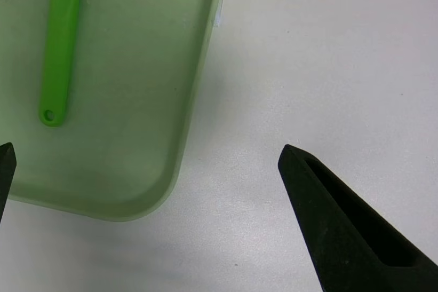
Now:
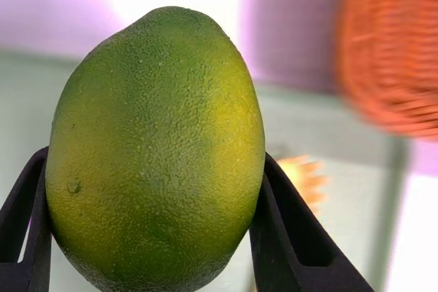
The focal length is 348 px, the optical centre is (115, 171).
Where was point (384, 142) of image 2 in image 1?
out of view
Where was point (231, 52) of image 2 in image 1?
out of view
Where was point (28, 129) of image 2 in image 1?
out of view
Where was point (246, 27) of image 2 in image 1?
out of view
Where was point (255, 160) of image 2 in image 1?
out of view
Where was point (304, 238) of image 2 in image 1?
on the gripper
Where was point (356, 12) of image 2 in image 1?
out of view
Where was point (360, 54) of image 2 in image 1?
out of view
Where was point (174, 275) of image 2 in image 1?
out of view
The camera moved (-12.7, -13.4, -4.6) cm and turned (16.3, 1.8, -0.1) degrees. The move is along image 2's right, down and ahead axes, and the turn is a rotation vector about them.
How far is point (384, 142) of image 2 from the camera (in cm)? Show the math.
Same point in image 1: out of view, so can't triangulate
Depth ~ 23.5 cm
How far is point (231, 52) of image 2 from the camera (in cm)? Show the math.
Same point in image 1: out of view, so can't triangulate
Depth ~ 9.4 cm
